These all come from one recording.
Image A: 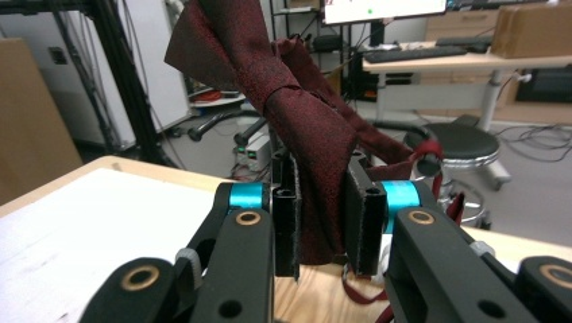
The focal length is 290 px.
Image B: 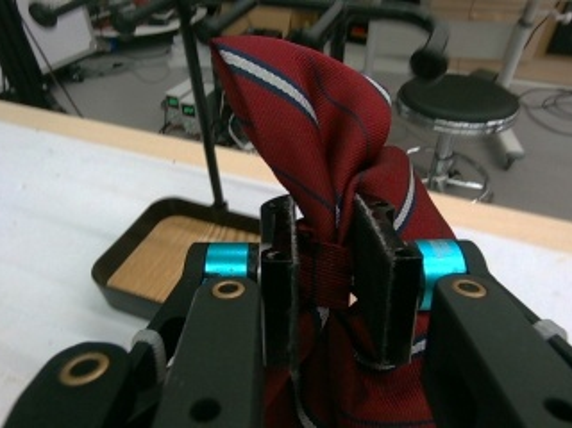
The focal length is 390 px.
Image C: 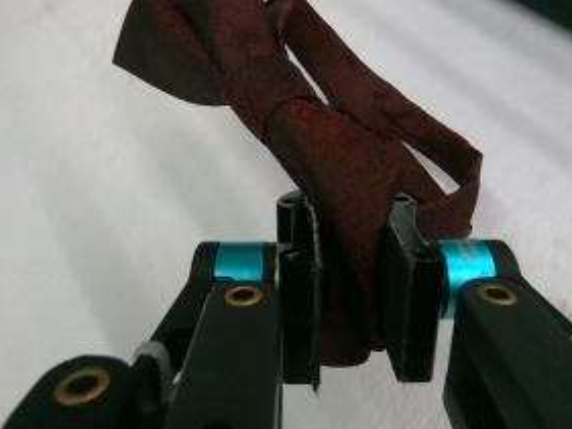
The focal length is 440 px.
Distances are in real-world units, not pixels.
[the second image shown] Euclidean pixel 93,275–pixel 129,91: 2.01m
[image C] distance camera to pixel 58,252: 0.19m
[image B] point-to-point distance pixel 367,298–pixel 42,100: 1.53m
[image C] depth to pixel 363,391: 0.14m
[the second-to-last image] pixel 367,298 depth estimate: 0.08m
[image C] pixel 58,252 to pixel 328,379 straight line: 0.12m
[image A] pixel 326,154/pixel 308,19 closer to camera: pixel 326,154
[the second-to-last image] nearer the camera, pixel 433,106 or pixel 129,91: pixel 433,106
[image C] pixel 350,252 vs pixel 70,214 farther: pixel 70,214
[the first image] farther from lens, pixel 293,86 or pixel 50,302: pixel 50,302
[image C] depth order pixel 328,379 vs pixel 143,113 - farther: pixel 143,113
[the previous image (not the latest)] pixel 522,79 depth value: 2.12m
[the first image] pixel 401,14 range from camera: 1.45m
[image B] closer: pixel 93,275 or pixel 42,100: pixel 93,275
